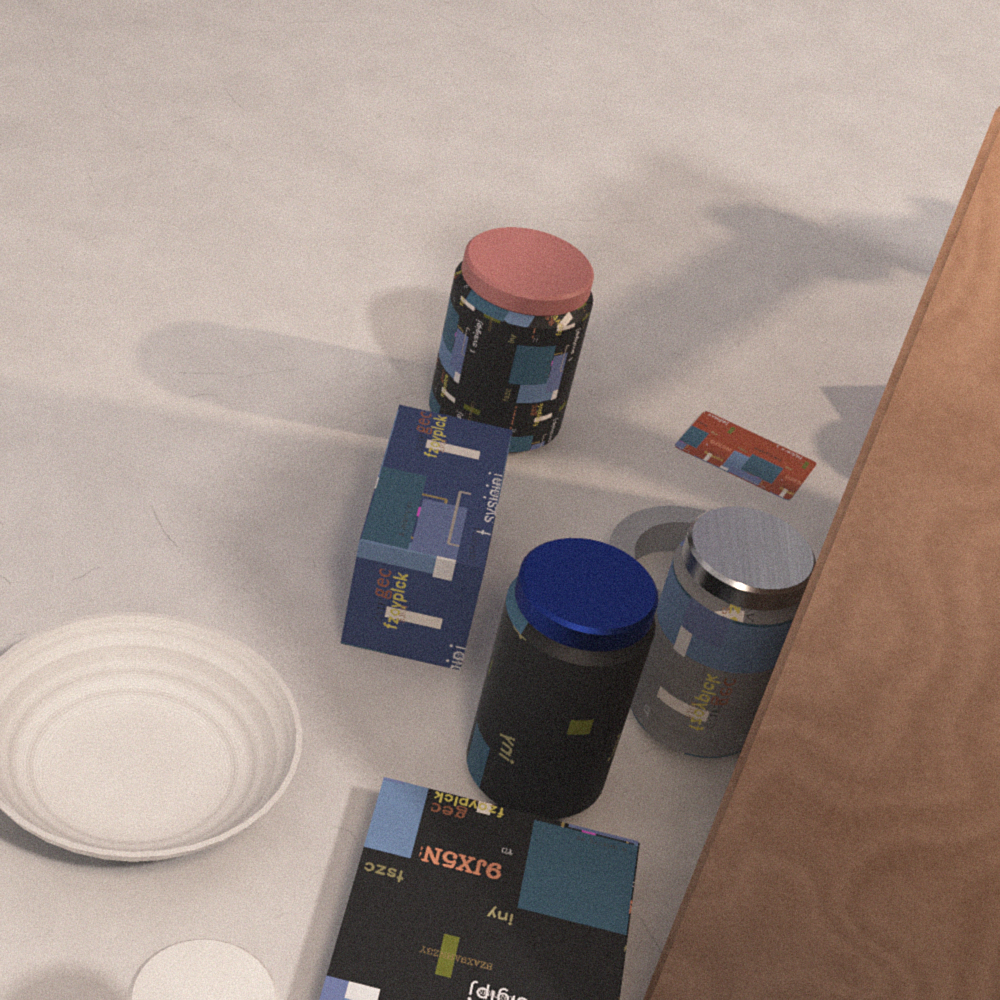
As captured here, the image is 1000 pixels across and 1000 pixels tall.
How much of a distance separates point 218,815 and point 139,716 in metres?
0.08

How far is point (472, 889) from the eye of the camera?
2.777 ft

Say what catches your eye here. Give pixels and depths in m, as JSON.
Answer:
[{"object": "jar", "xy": [721, 629], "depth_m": 0.922}]

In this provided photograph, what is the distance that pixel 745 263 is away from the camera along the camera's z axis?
55.80 inches

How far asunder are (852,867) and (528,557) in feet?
0.89

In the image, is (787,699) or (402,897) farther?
(402,897)

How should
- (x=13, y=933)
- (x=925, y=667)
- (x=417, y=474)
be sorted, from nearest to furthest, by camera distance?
1. (x=925, y=667)
2. (x=13, y=933)
3. (x=417, y=474)

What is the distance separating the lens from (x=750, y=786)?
66.0 cm

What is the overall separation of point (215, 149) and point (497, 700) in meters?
0.66

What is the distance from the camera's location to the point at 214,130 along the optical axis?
1422 millimetres

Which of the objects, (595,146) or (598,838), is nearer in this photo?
(598,838)

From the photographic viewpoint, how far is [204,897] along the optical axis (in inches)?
33.56

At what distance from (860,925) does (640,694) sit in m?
0.33

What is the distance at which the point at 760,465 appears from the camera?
47.57 inches

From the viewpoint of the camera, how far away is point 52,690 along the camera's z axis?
918mm

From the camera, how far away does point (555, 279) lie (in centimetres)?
110.8

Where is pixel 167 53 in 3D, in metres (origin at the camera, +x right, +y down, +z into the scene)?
(-0.278, -0.374, 1.508)

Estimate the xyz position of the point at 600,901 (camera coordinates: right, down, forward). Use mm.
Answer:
(48, 191, 855)
